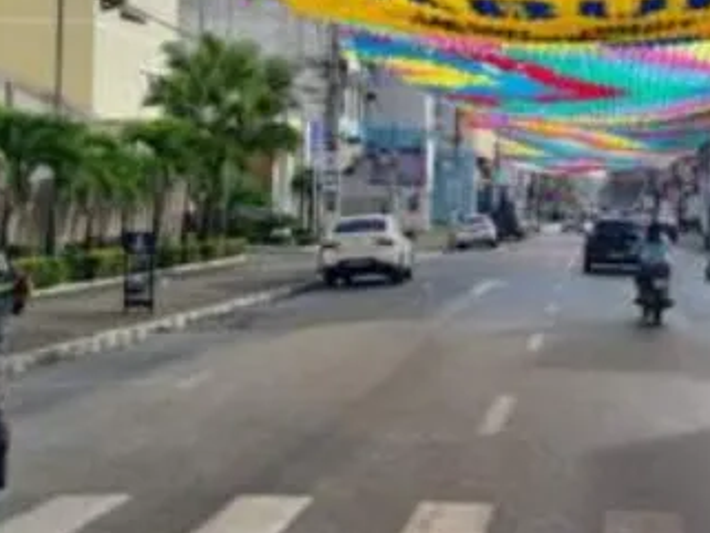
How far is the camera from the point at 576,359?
18.9 metres

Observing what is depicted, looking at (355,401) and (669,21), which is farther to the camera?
(669,21)

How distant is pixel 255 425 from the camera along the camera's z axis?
13.2 metres

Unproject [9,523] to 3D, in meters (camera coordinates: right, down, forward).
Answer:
(-1.92, 1.43, 9.12)

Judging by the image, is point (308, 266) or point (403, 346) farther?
point (308, 266)

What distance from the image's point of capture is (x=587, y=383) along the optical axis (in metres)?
16.2

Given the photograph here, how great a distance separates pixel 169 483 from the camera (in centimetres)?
1044

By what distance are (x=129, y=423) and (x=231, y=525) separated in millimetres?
4726

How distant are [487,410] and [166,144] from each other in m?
25.6

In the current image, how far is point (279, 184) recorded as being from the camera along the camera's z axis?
6995cm

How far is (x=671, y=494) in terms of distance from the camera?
9986 mm

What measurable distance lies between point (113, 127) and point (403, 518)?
34.2m

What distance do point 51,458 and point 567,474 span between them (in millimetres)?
3703

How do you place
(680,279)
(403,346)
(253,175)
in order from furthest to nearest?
(253,175) > (680,279) > (403,346)

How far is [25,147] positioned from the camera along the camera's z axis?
1175 inches

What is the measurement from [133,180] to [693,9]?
51.5 feet

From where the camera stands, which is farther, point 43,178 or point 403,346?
point 43,178

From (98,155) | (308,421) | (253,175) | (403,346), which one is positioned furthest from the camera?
(253,175)

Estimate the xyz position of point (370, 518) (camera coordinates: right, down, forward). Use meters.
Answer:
(0.09, 1.44, 9.12)

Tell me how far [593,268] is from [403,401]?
1175 inches

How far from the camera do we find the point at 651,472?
35.5ft

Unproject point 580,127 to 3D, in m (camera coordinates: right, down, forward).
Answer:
(8.85, -5.46, 61.35)

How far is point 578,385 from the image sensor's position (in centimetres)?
1603
